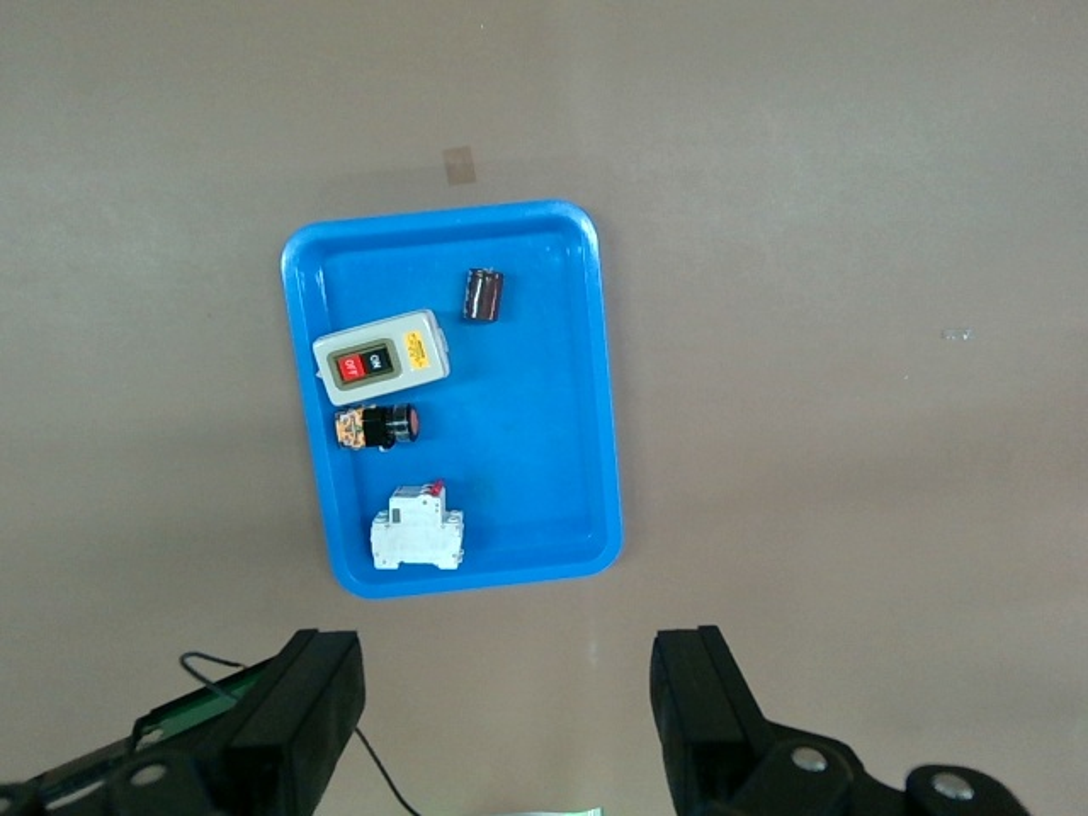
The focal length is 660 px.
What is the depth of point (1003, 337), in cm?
61.0
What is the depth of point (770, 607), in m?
0.650
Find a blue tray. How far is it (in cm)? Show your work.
Location: (519, 434)
Edges: (435, 212), (476, 587)
Apparent span = sqrt((476 - 435)^2 + (587 - 212)^2) = 377 px
Physical span: about 32.8 cm
Depth = focal length * physical span / apparent span = 660 * 32.8 / 377 = 57.4 cm
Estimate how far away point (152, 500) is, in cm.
59.9
